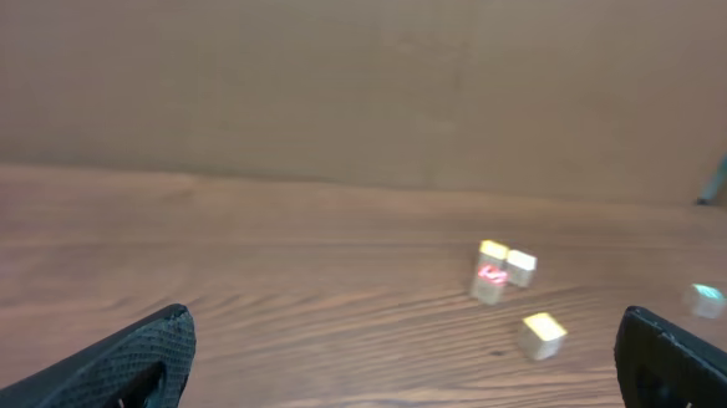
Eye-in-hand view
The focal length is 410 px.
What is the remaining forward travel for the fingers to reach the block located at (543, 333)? Around 21.8 centimetres forward.
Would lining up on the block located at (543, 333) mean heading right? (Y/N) Y
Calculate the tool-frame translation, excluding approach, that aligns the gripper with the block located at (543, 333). The gripper should go 14.0 centimetres right and 23.0 centimetres down.
